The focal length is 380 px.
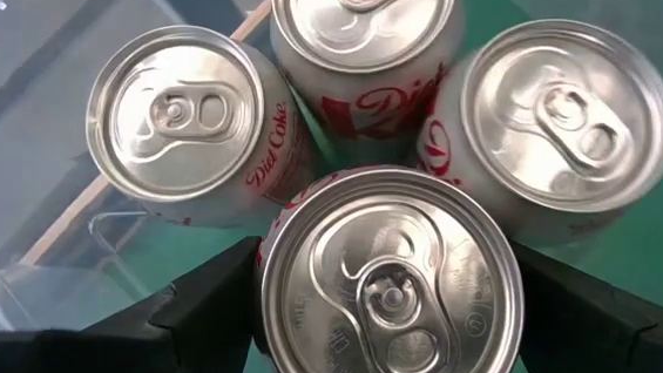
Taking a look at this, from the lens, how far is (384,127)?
4.91 inches

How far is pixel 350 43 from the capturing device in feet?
0.346

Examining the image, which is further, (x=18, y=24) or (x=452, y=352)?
(x=18, y=24)

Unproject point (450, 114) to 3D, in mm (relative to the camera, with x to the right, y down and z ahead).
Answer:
(31, -19, 97)

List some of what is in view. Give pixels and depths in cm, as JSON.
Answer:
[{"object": "silver soda can", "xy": [390, 284], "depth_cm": 8.0}]

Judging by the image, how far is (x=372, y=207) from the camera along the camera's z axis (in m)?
0.084

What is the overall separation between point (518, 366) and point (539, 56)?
0.168 m

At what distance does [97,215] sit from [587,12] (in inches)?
12.73

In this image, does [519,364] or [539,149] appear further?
[519,364]

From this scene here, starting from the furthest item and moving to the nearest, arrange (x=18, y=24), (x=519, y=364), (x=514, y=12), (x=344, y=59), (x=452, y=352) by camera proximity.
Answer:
(x=18, y=24) > (x=514, y=12) > (x=519, y=364) > (x=344, y=59) > (x=452, y=352)

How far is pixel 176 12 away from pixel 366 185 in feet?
0.784

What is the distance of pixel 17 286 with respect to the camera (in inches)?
9.58

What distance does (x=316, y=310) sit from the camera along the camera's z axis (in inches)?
3.15

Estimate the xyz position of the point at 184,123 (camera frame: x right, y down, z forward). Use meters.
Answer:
(-0.041, -0.018, 0.109)

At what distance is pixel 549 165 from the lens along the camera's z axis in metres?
0.090

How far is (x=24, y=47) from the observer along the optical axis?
274mm

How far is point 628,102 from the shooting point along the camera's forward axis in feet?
0.301

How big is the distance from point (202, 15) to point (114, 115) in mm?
174
